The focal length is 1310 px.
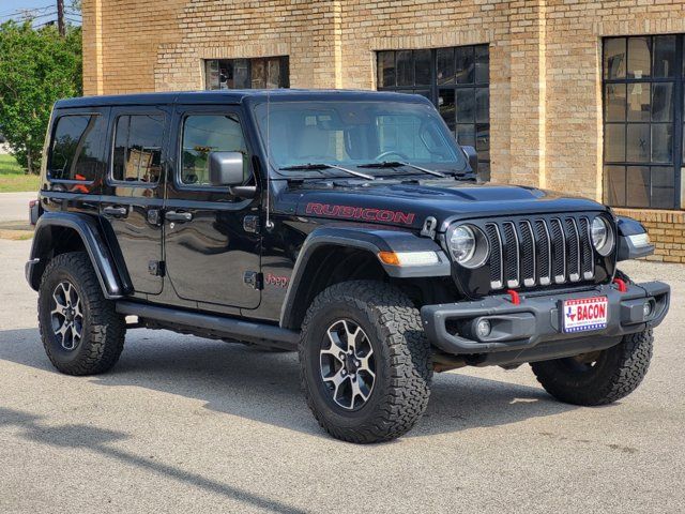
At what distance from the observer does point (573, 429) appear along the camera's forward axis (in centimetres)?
733

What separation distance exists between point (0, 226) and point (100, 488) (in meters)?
17.7

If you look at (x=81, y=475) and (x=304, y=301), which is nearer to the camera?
(x=81, y=475)

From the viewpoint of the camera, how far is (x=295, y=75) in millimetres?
19500

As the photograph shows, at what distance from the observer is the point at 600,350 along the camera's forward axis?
7.81 m

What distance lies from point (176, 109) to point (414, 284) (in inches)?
91.9

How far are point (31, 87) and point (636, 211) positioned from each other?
99.2 ft

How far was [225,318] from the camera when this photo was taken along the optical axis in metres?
8.11

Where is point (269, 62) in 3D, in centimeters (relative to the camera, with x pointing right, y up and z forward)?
(-113, 300, 2017)

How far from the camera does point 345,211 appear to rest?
284 inches

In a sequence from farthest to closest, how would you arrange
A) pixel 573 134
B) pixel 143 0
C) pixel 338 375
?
1. pixel 143 0
2. pixel 573 134
3. pixel 338 375

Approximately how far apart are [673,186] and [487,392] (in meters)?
8.42

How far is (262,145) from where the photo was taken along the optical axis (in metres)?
7.90

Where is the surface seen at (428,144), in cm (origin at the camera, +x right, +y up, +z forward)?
(57, 75, 864)

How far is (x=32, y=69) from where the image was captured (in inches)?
1690

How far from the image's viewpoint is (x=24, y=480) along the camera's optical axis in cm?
634

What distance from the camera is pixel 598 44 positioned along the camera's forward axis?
16.3m

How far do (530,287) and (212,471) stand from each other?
199 centimetres

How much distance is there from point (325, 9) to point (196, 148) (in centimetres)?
1091

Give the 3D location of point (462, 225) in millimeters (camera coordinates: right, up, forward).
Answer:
(631, 165, 6848)

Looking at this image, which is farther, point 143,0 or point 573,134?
point 143,0

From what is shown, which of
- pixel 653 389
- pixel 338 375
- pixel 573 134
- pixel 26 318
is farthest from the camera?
pixel 573 134
